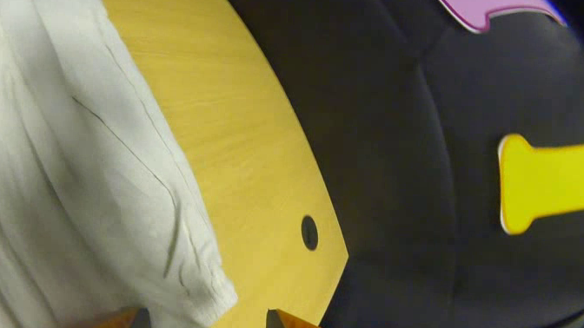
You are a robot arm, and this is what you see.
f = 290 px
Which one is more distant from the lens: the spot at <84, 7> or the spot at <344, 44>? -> the spot at <344, 44>
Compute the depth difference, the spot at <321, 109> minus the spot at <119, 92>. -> 28.1 cm
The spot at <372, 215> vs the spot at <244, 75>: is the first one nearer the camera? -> no
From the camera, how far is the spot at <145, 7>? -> 25.1 cm
